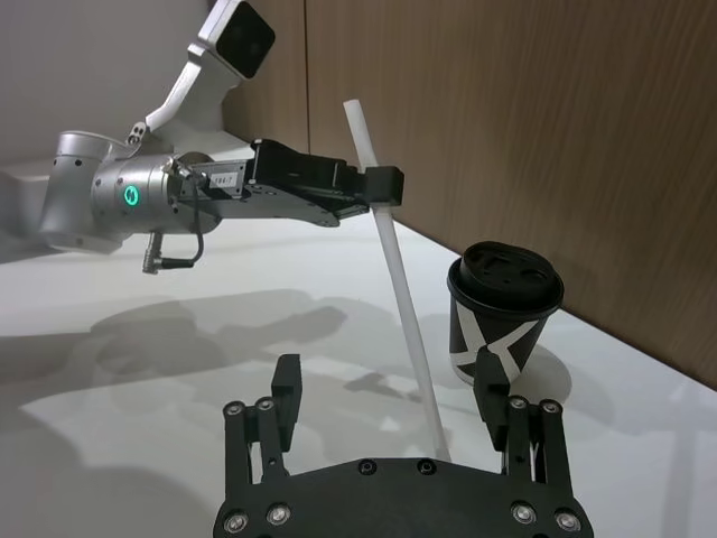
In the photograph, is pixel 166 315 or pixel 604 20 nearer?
pixel 604 20

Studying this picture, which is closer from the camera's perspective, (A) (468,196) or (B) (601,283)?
(B) (601,283)

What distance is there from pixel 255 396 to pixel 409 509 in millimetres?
286

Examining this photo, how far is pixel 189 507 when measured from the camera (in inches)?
11.52

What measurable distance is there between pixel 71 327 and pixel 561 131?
52.7 centimetres

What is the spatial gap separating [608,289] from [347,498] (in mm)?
412

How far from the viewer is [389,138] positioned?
0.615 metres

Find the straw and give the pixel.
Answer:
(400, 291)

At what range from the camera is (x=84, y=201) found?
319mm

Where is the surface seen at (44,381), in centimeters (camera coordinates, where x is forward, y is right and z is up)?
(38.5, -28.0, -9.9)

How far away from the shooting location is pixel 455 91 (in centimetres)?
50.0

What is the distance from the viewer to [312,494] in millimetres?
114

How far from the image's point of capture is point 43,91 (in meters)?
0.809

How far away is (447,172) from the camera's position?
0.552 meters

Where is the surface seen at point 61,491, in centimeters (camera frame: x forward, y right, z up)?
(30.0, -20.7, -15.3)

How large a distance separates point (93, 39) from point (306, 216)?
2.647 ft

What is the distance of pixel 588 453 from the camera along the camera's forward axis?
33.2 centimetres

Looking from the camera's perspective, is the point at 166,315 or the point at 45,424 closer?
the point at 45,424
